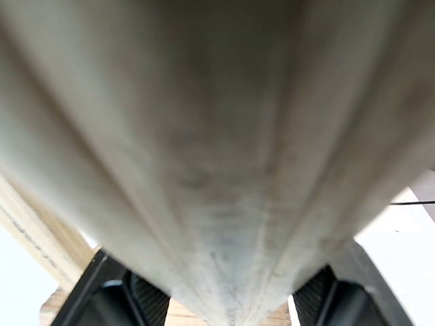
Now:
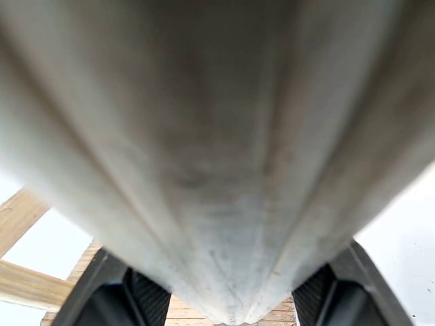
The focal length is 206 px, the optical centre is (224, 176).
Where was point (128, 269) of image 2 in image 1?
on the gripper
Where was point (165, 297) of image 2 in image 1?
on the gripper
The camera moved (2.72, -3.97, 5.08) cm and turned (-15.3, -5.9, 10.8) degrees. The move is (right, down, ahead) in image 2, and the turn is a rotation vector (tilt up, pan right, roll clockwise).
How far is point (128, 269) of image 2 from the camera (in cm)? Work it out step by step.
Same point in image 1: it moves with the camera, so can't triangulate
Estimated depth ~ 5.5 cm
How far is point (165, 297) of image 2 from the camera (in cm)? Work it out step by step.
Same point in image 1: it moves with the camera, so can't triangulate
Estimated depth ~ 7.3 cm
